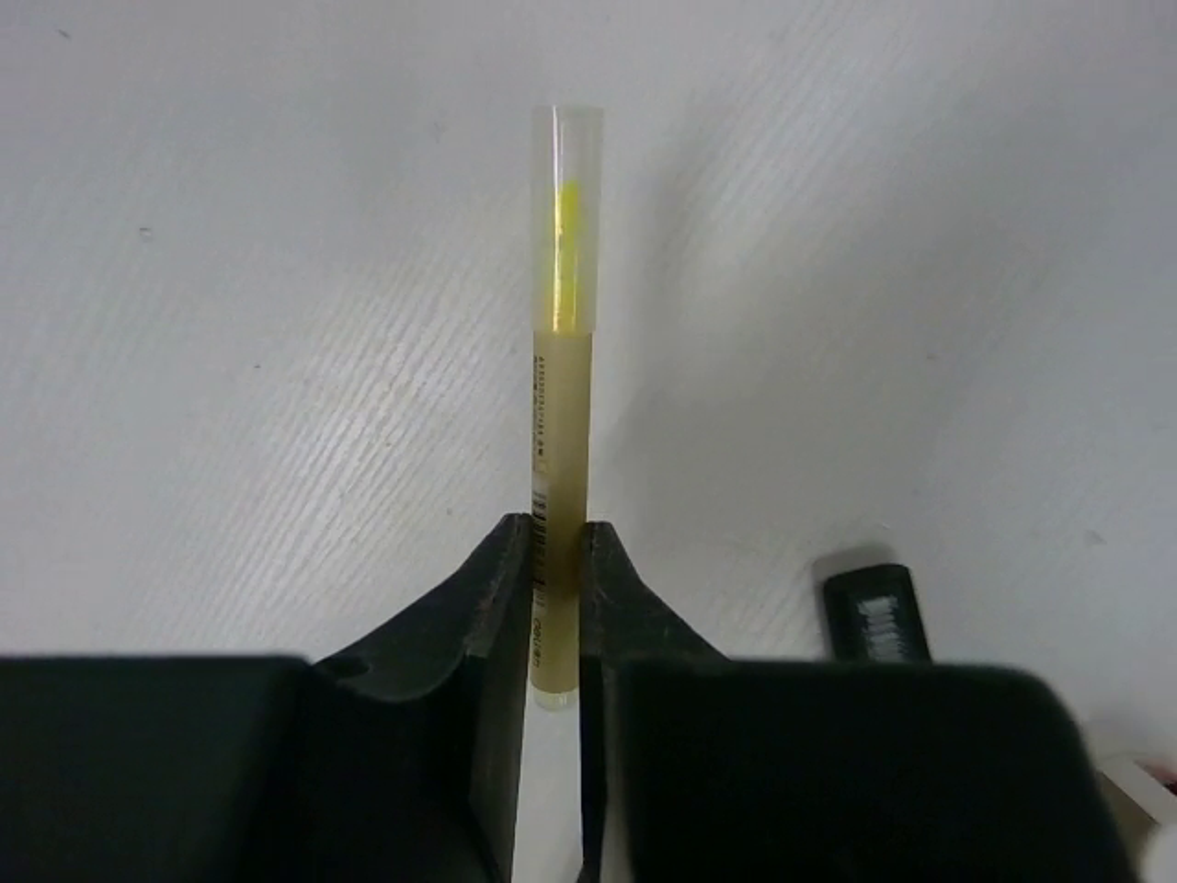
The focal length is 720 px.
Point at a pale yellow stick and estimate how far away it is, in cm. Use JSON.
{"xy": [561, 368], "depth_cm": 12.9}
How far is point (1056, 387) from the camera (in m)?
0.185
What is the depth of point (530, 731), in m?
0.208
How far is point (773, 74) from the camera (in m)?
0.175
